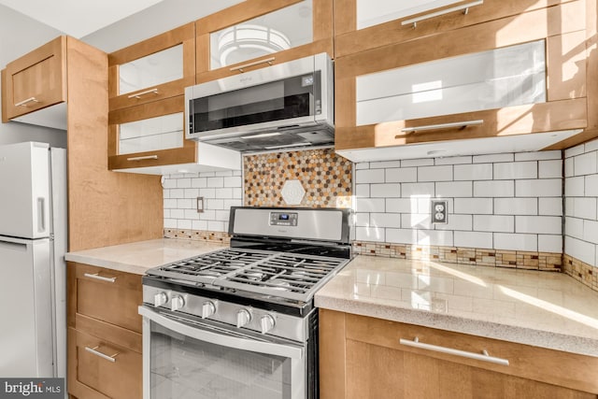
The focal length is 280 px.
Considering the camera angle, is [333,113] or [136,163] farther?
[136,163]

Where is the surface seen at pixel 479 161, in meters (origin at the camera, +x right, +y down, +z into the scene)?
(0.85, -0.18, 1.31)

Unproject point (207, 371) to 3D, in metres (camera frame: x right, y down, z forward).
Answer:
(-0.37, 0.69, 1.12)

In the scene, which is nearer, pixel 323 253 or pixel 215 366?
pixel 215 366

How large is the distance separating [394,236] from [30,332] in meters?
2.12

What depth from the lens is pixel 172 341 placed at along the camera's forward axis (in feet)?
3.94

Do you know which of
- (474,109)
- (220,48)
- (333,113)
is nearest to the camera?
(474,109)

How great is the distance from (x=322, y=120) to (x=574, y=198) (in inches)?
40.8

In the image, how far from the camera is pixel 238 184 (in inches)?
75.3

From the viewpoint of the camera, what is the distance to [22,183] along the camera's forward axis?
5.12 feet

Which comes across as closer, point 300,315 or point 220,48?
point 300,315

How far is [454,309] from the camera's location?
2.65ft

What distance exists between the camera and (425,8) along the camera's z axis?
1062 mm

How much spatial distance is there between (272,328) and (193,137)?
105 cm

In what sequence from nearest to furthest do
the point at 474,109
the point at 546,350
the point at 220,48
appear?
the point at 546,350, the point at 474,109, the point at 220,48

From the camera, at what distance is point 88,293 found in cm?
157

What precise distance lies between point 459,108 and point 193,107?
4.10 ft

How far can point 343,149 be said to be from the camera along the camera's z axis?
1.19m

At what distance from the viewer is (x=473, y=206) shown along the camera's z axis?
4.35ft

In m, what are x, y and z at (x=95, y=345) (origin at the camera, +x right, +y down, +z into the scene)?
(-1.12, 0.81, 1.54)

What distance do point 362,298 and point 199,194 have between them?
1.56m

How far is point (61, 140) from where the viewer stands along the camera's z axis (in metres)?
2.39

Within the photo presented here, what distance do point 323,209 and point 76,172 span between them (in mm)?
1505
